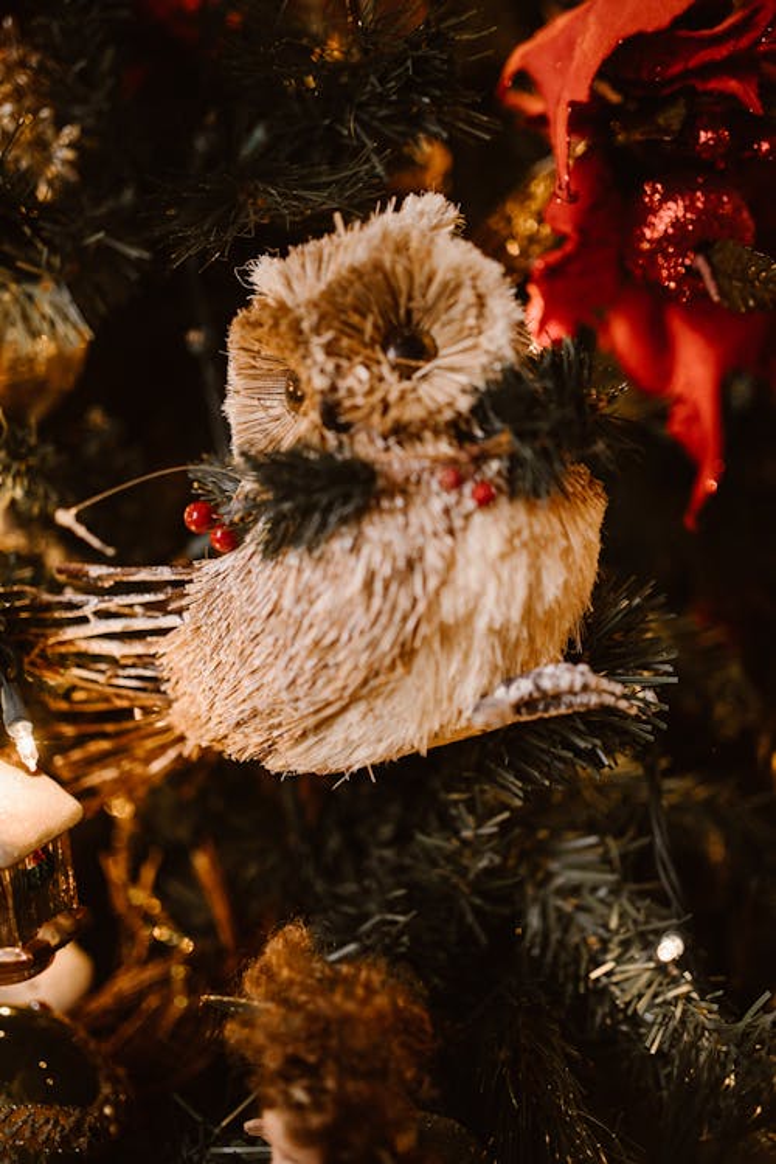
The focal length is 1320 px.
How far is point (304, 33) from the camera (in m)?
0.356
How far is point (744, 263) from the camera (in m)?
0.342
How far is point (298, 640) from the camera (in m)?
0.287
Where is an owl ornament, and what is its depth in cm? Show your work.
Location: (360, 525)
Endpoints: (244, 758), (491, 259)
Apparent size = √((491 − 244)² + (758 − 259)²) = 557 px
Physical size ≈ 12.0 cm
Distance from the camera = focal length × physical size ÷ apparent size = 1320 × 12.0 ÷ 557 = 28.4 cm
